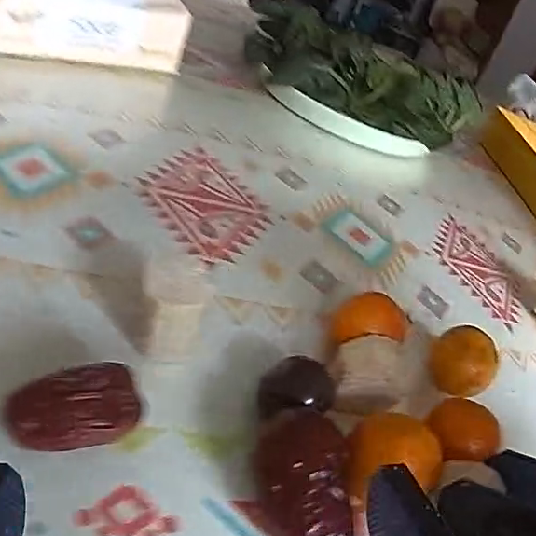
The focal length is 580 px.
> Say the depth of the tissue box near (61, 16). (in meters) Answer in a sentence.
It's about 0.344 m away.
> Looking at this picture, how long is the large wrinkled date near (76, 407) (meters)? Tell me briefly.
Somewhere around 0.042 m.
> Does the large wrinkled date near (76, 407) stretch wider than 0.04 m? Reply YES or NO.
NO
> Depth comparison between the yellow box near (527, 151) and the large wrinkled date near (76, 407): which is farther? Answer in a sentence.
The farther one is the yellow box.
